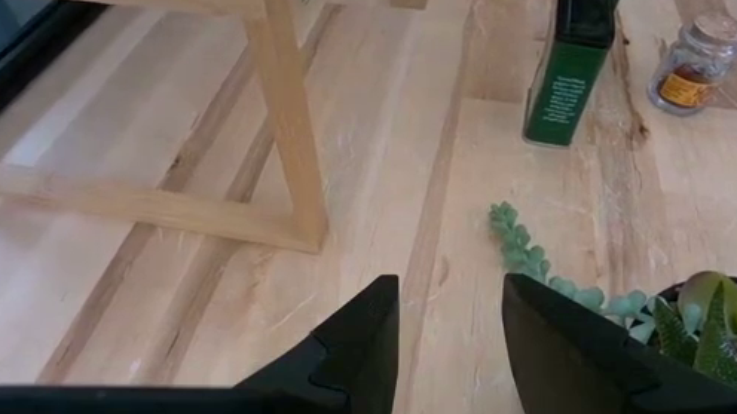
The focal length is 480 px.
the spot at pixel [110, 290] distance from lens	26.7 centimeters
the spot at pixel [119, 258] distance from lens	27.9 centimeters
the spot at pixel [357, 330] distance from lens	7.6 centimeters
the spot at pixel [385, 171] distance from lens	31.2 centimeters
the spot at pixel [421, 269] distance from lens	26.6 centimeters
